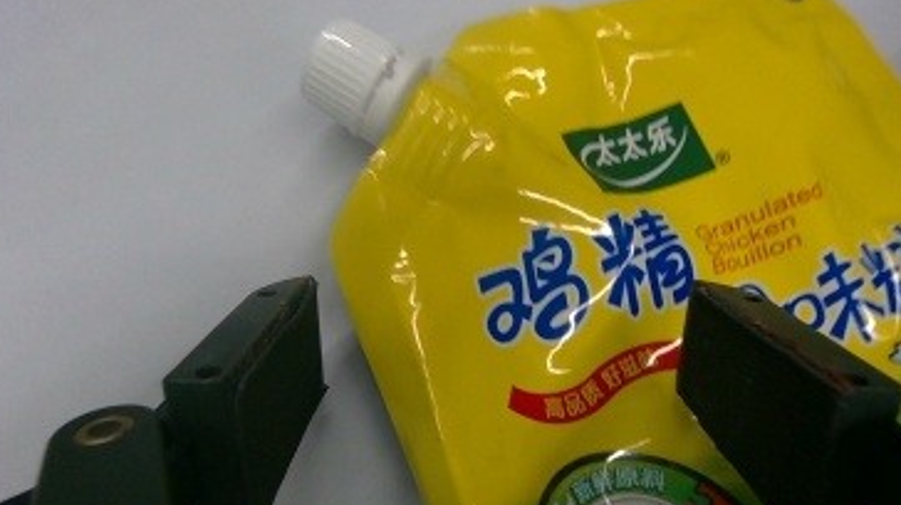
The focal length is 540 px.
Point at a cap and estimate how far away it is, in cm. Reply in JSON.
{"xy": [362, 75], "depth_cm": 10.7}
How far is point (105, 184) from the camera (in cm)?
12.1
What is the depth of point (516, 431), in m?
0.097
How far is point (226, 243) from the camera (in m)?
0.117
